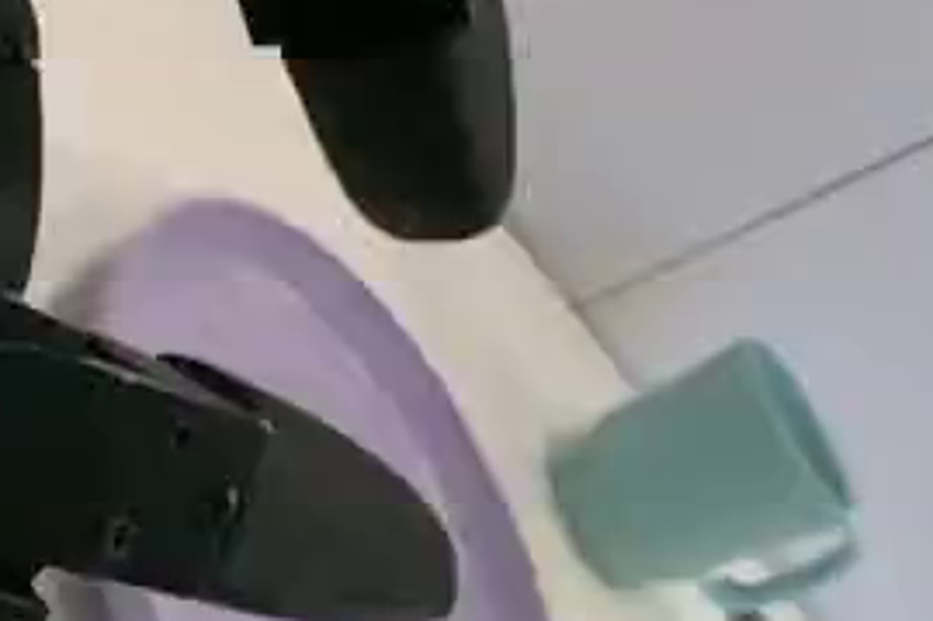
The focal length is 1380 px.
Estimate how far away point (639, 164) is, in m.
0.64
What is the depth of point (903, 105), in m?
0.59
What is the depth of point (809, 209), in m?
0.63
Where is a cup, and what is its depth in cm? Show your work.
Pixel: (712, 480)
Endpoints: (590, 566), (828, 437)
Span in the image = sqrt((828 - 590)^2 + (566 - 437)^2) = 271 px
Real span ≈ 11.1 cm
Depth = focal length * real span / span in the image = 1380 * 11.1 / 271 = 56.5 cm
